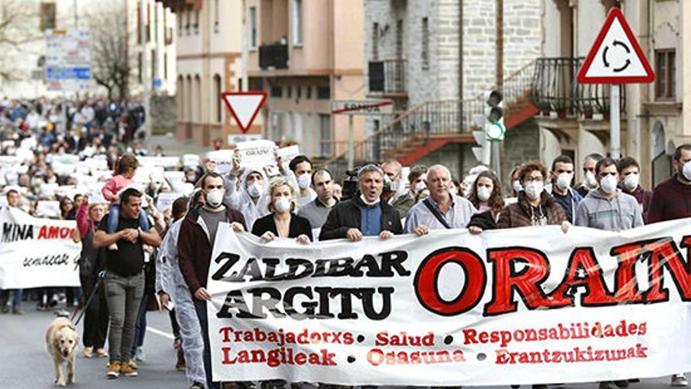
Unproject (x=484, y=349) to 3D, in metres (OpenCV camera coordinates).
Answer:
(1.07, 1.18, 15.55)

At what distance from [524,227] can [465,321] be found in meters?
0.87

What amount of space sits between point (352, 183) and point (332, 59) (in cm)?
4523

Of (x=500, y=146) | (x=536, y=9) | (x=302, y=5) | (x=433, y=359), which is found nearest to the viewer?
(x=433, y=359)

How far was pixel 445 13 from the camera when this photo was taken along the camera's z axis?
50698mm

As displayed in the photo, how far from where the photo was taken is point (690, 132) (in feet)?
111

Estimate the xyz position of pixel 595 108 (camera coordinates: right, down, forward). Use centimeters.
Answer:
(459, -158, 3720)

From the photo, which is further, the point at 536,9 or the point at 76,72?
the point at 76,72

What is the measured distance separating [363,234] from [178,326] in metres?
3.11

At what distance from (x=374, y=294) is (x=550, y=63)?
24.8m

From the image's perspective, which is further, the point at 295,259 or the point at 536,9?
the point at 536,9

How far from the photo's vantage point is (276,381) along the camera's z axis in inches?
618

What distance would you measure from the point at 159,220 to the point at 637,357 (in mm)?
6992

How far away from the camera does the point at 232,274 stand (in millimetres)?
15568

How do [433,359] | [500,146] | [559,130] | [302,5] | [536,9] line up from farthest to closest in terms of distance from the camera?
[302,5], [536,9], [559,130], [500,146], [433,359]

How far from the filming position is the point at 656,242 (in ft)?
52.6

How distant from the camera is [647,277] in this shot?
15.9 meters

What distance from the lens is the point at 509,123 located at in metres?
48.4

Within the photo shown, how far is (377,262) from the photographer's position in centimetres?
1562

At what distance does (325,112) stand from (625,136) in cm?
2701

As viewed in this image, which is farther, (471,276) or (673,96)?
(673,96)

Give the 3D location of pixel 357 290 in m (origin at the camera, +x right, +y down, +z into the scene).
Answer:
(0.09, 0.74, 15.62)

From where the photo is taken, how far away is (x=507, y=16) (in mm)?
50733
